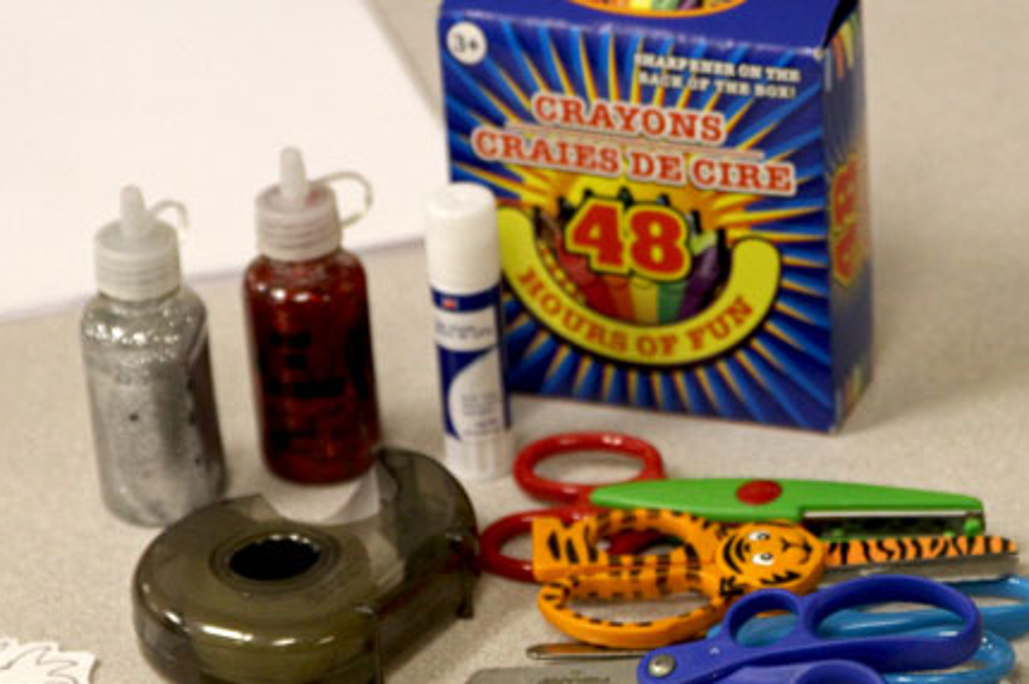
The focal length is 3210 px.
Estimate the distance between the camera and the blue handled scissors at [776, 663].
804 mm

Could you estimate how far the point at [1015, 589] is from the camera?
833 mm

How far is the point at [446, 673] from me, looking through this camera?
832 mm

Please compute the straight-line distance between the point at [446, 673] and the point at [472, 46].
183 mm

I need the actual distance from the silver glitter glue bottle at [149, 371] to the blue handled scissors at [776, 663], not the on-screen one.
191 mm

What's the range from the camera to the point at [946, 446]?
911 mm

